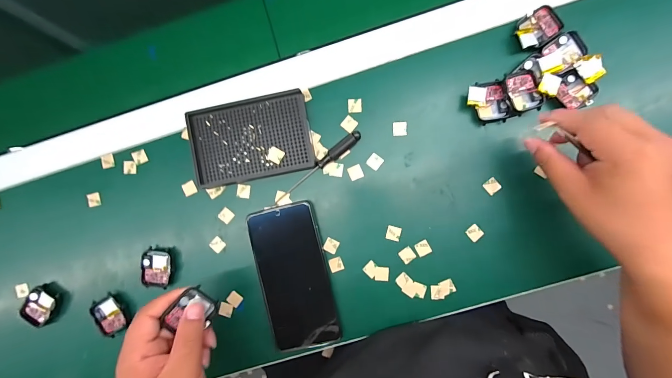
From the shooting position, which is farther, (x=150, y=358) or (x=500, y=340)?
(x=500, y=340)

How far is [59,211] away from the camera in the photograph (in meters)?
0.40

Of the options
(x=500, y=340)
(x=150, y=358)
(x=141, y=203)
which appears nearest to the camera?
(x=150, y=358)

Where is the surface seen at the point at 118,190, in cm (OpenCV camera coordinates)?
(-27.0, 0.2, 37.7)

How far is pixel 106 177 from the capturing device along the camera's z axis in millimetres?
377

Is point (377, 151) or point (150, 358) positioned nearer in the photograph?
point (150, 358)

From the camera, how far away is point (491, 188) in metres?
0.34

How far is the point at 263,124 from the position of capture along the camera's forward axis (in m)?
0.35

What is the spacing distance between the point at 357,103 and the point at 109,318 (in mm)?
393

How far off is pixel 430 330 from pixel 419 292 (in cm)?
4.0

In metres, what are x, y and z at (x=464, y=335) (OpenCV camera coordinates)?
(0.132, 0.151, 0.311)

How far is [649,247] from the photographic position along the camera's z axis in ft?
0.76

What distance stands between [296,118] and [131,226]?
0.24 m

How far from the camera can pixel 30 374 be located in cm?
36.7

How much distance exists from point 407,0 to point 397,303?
1.687ft

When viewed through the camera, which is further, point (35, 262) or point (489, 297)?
point (35, 262)

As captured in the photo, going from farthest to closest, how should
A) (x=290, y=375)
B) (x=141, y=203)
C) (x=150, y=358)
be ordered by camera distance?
(x=290, y=375) → (x=141, y=203) → (x=150, y=358)

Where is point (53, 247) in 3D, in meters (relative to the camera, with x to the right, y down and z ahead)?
(-0.363, 0.075, 0.389)

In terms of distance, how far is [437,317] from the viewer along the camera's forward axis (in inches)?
13.88

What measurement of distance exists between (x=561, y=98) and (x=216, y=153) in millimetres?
392

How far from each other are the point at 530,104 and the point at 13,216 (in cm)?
64.7

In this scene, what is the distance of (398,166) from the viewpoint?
35.3 cm

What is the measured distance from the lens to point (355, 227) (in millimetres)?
356
